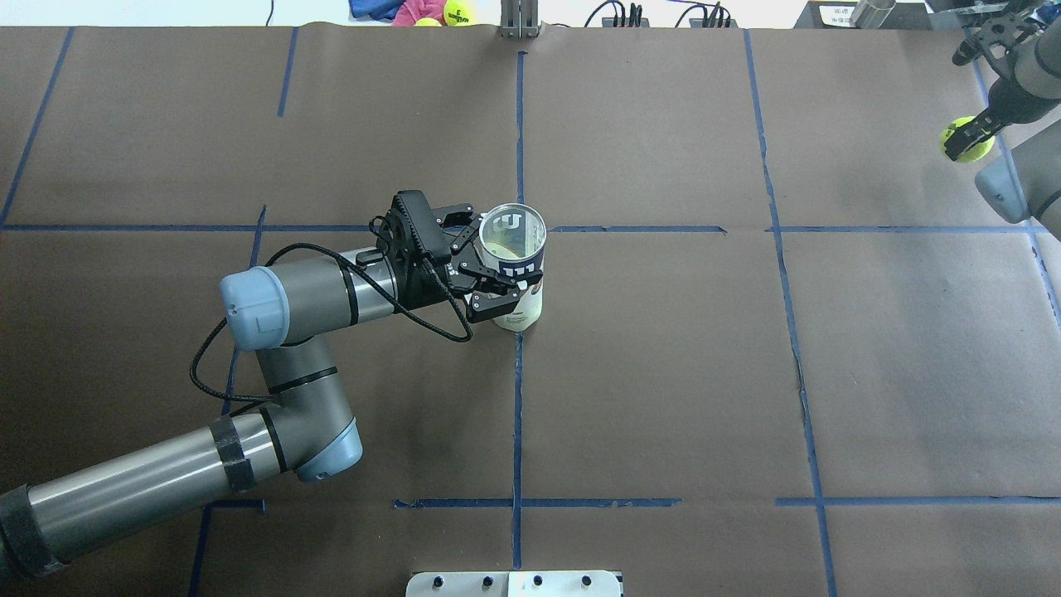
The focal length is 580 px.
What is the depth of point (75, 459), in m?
0.765
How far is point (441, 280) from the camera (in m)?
0.611
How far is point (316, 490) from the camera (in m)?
0.759
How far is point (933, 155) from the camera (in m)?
0.945
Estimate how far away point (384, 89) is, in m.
0.987
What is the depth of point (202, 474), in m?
0.563
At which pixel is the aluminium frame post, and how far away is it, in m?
(519, 18), 0.990 m
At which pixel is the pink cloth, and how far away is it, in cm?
(410, 12), 116.0 cm
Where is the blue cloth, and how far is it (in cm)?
(384, 9), 117.5 cm
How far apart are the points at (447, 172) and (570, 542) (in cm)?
58.0
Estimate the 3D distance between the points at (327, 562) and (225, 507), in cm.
15.4
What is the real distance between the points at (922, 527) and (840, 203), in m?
0.480
